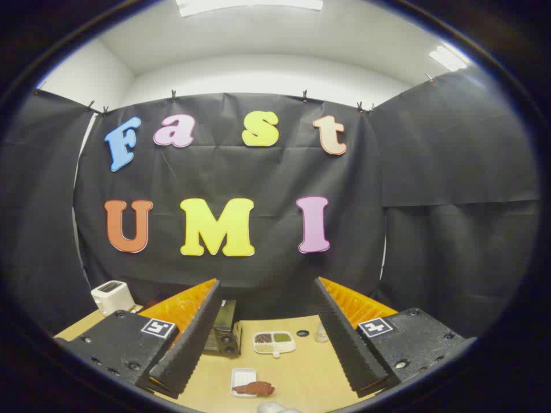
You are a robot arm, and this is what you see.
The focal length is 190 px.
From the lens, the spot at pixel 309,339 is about 54 cm away.
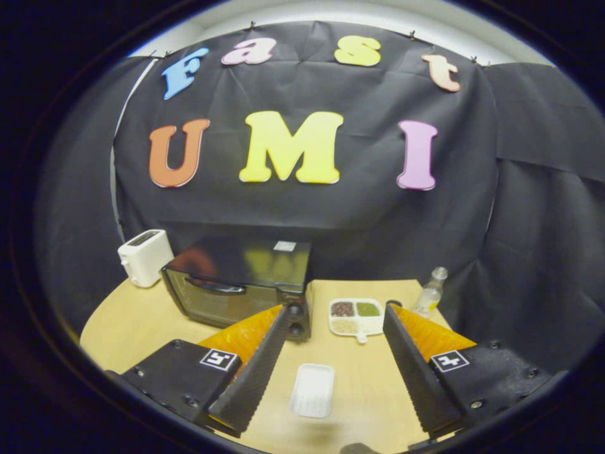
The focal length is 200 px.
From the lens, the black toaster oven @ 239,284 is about 36 cm away.
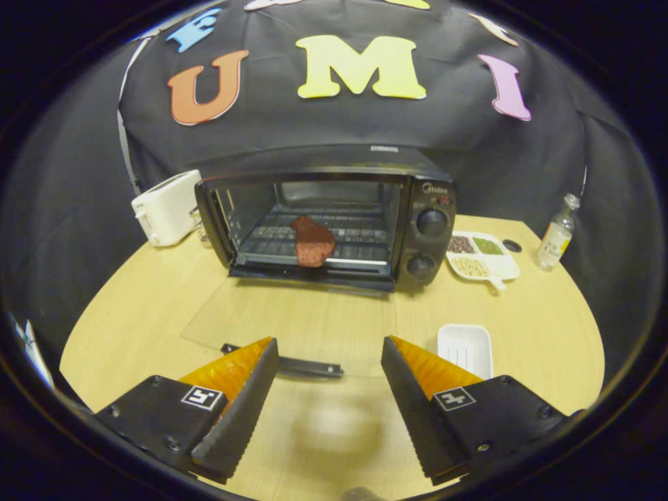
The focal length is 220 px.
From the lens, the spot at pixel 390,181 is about 24 cm away.
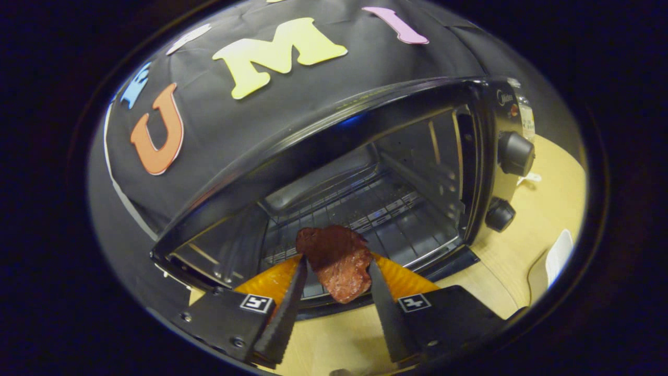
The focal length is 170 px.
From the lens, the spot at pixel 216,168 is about 39 cm away.
